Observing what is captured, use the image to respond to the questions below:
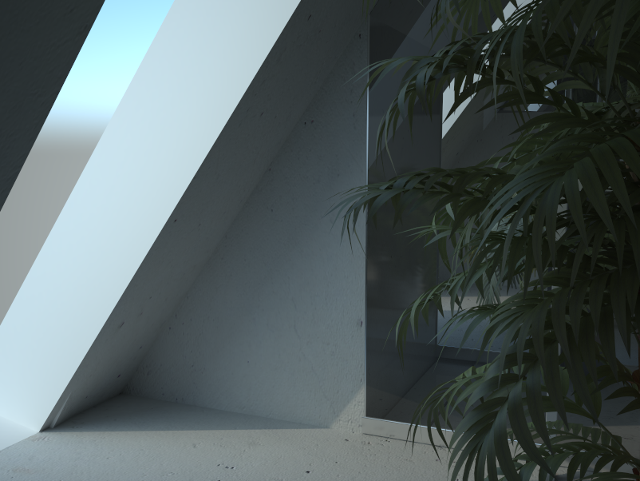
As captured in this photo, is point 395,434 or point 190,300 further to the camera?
point 190,300

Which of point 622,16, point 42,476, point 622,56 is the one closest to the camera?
point 622,16

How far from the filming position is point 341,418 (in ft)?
7.90

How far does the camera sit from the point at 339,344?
7.81 ft

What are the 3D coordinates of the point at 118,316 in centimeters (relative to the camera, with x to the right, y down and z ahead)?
(-65, 24, 225)

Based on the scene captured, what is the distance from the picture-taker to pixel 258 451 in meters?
2.23

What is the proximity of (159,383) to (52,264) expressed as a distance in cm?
68

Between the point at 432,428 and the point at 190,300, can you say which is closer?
the point at 432,428

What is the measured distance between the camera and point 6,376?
2.40m

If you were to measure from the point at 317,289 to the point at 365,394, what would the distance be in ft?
1.26

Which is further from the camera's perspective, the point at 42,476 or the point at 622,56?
the point at 42,476

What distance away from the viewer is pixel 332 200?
2.34m

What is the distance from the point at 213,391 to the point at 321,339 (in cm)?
50

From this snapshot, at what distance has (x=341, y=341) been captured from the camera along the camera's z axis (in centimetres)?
238

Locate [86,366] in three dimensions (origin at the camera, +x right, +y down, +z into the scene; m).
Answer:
(-0.77, 0.42, 2.32)

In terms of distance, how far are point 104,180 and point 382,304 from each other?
960mm

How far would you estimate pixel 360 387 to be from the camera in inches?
93.2

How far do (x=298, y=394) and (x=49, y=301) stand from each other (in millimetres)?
894

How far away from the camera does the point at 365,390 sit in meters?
2.36

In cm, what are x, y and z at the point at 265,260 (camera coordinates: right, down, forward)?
(-19, 7, 246)

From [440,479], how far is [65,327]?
1264 mm

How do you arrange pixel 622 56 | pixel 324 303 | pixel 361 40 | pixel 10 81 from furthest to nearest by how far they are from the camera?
pixel 324 303, pixel 361 40, pixel 10 81, pixel 622 56

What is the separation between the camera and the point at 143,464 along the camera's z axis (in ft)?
6.98
